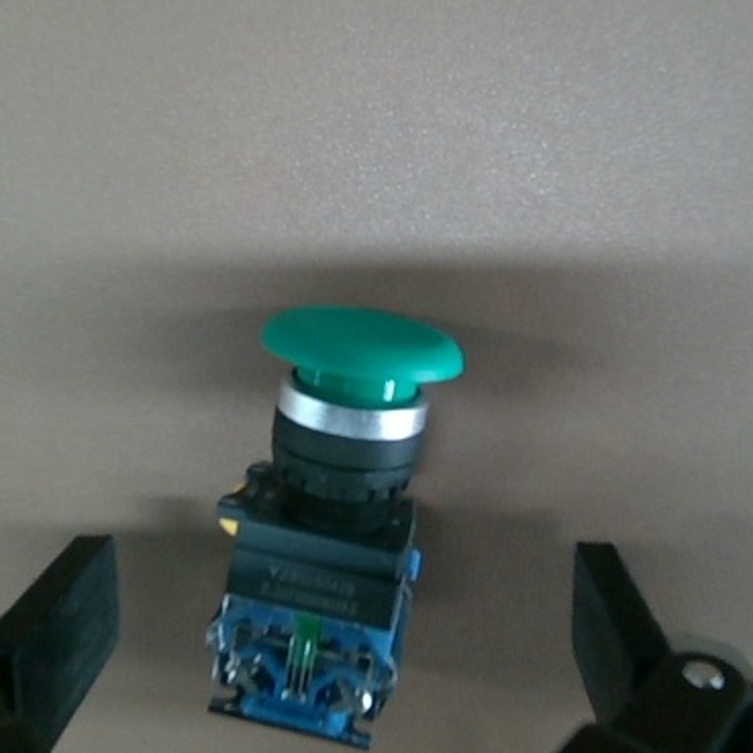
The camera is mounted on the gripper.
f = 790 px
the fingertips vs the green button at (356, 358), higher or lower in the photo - Lower.
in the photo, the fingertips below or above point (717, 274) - Below.
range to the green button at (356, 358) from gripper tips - 48 mm.
